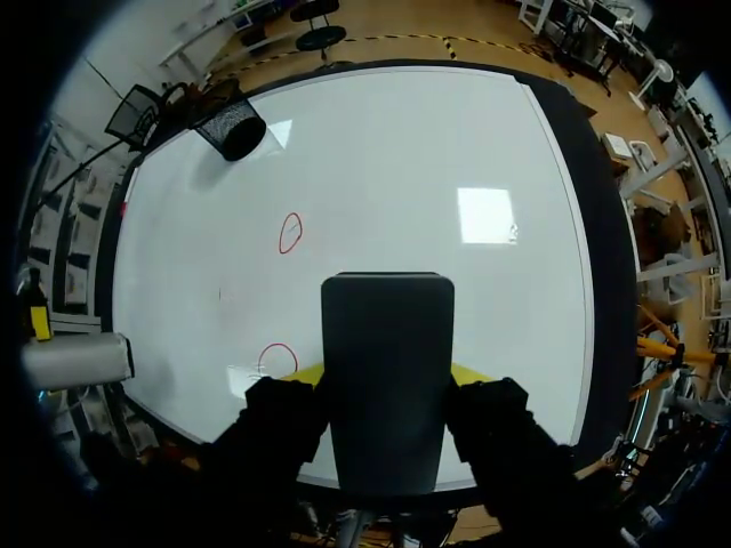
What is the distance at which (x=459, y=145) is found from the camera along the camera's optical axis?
0.807 feet

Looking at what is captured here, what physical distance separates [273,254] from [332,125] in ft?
0.598

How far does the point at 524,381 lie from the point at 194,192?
515 millimetres

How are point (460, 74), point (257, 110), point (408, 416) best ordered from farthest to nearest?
point (257, 110) > point (460, 74) > point (408, 416)

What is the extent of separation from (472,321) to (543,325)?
8.4 cm

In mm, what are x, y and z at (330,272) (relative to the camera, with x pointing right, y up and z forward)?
(-52, 2, 239)

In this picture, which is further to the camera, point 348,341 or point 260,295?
point 260,295

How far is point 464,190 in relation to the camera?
0.238 m

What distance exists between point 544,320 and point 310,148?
33.8 centimetres

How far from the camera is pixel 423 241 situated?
0.234 meters

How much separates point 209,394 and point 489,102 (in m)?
0.563

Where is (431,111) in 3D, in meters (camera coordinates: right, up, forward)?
(0.064, 0.212, 0.257)

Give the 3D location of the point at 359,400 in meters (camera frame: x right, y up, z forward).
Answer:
(-0.010, -0.052, 0.090)

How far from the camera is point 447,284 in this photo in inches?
3.61

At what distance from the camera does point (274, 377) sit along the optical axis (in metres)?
0.232

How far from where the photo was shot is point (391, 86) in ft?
0.885

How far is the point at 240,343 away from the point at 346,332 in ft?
0.718

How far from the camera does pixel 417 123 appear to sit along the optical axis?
255 millimetres

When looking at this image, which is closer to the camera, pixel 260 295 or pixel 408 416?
pixel 408 416

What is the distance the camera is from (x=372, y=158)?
0.253 metres

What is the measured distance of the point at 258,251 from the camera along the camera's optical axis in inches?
9.85

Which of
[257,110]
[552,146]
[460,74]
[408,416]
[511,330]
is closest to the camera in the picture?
[408,416]

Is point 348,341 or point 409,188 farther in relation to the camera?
point 409,188
